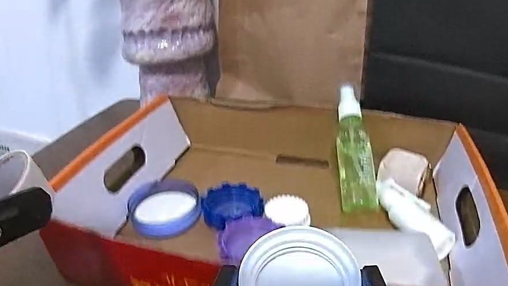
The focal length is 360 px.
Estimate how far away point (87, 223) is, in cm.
24.8
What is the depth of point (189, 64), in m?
0.446
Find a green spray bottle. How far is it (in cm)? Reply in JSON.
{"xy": [356, 159], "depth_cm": 30.8}
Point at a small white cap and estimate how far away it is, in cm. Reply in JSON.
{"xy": [286, 212], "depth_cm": 29.1}
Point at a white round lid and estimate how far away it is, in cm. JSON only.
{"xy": [300, 283], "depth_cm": 11.2}
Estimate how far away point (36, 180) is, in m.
0.134
